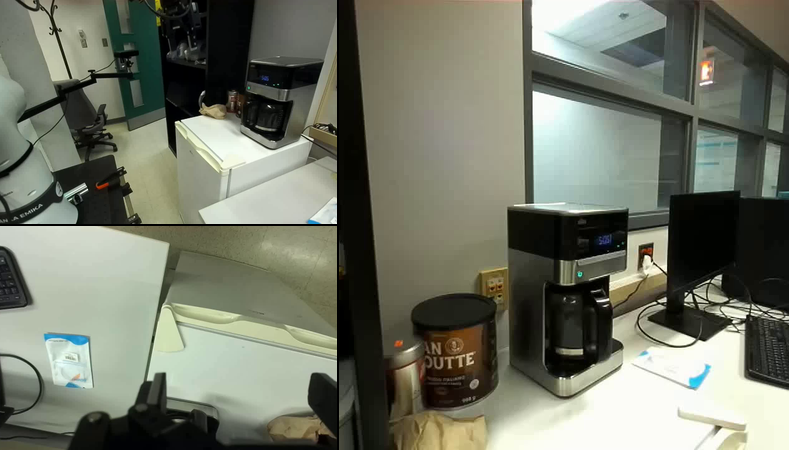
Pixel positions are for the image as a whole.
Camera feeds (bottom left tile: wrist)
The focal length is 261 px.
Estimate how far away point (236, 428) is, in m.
0.723
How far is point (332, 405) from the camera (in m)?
0.136
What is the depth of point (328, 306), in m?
1.376
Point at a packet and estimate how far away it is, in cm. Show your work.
Location: (69, 360)
Opposite edges: (50, 362), (90, 358)
Size in pixels = sqrt((90 - 50)^2 + (362 - 358)^2) = 40 px
Actual size ≈ 12.3 cm
Depth = focal length * actual size / size in pixels = 261 * 12.3 / 40 = 80.3 cm
